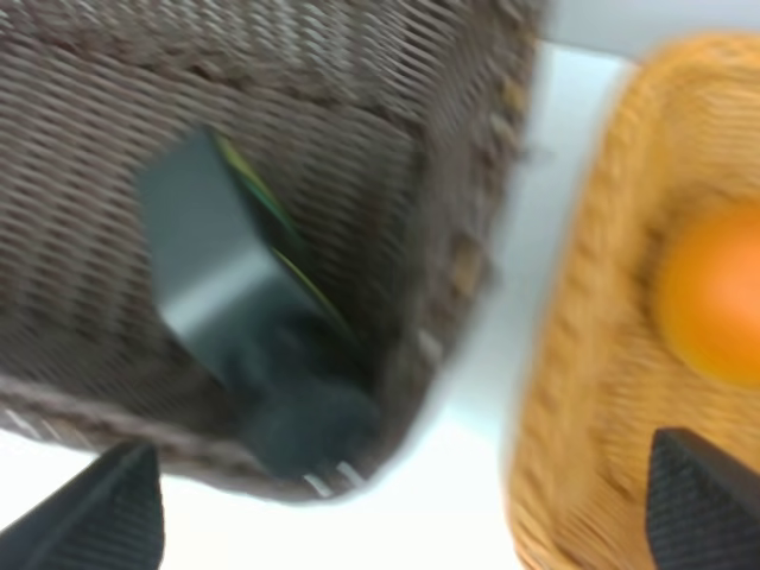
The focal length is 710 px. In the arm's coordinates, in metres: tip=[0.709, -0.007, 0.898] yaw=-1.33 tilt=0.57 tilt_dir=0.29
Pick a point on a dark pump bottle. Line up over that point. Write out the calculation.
Dark pump bottle: at (236, 309)
Where the gripper would land: (405, 450)
Gap right in the picture: about -0.049 m
Gap up in the picture: about 0.042 m
Picture right, in the arm's axes = (cos(yaw), sin(yaw)) = (cos(-1.33), sin(-1.33)) = (0.238, -0.971)
Picture up, in the arm's axes = (-sin(yaw), cos(yaw)) = (0.971, 0.238)
Move = gap right * picture right + gap up * picture up = -0.049 * (0.238, -0.971) + 0.042 * (0.971, 0.238) = (0.029, 0.058) m
Target = tip + move = (0.709, -0.007) + (0.029, 0.058) = (0.738, 0.051) m
Distance to move = sqrt(0.029^2 + 0.058^2) = 0.065 m
Lined up to begin with (within 0.02 m)? 0.065 >= 0.02, so no
